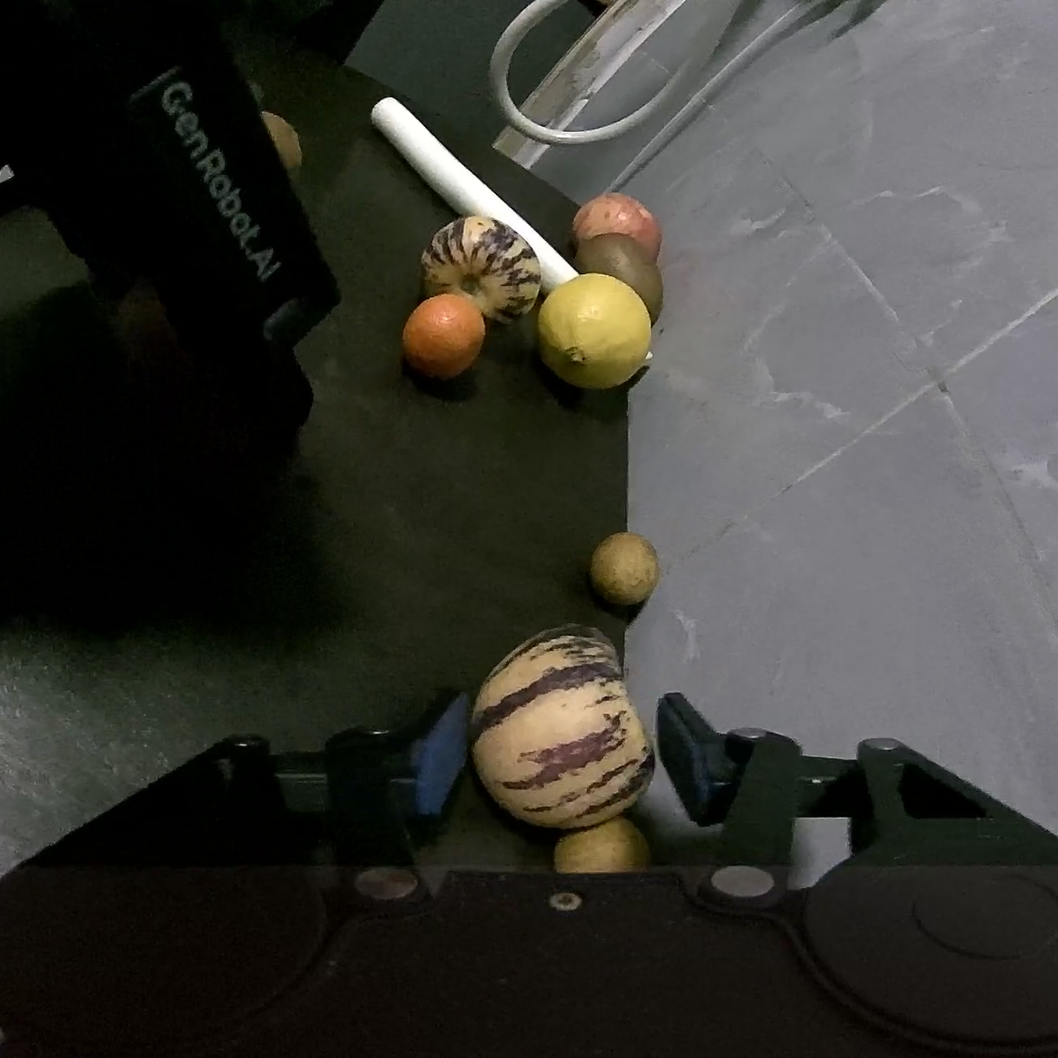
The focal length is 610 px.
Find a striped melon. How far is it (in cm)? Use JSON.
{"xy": [560, 747], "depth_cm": 13.4}
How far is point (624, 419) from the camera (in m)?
0.308
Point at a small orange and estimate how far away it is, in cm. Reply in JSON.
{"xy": [443, 336], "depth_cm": 20.6}
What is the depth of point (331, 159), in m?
0.266
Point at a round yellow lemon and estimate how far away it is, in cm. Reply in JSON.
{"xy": [592, 325], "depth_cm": 25.0}
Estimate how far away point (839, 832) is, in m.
0.126
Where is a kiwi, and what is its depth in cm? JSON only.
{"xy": [614, 255], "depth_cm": 32.0}
